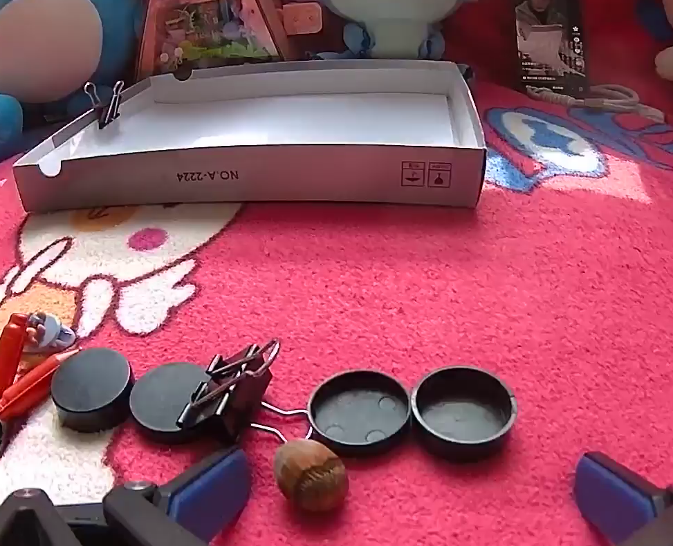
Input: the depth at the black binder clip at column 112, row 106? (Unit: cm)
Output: The camera is 41.0 cm from the black binder clip at column 112, row 106.
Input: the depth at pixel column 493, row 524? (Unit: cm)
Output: The camera is 12.8 cm from pixel column 493, row 524.
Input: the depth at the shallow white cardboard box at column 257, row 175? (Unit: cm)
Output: The camera is 28.2 cm from the shallow white cardboard box at column 257, row 175.
